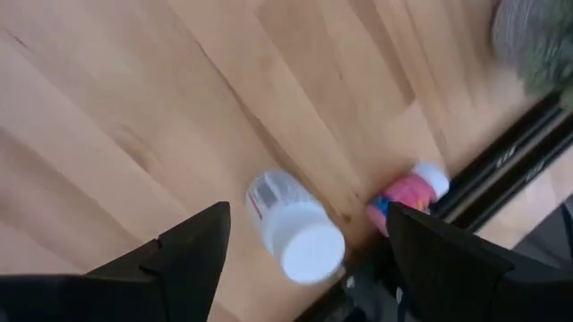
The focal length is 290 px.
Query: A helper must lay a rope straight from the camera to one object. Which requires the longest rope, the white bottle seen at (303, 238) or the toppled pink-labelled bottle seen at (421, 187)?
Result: the toppled pink-labelled bottle
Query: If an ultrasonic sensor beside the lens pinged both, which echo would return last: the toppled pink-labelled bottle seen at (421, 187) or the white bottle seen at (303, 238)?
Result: the toppled pink-labelled bottle
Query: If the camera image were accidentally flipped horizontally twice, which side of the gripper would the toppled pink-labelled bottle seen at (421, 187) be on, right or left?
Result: right
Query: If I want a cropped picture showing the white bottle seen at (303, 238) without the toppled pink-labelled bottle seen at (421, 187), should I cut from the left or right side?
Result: right
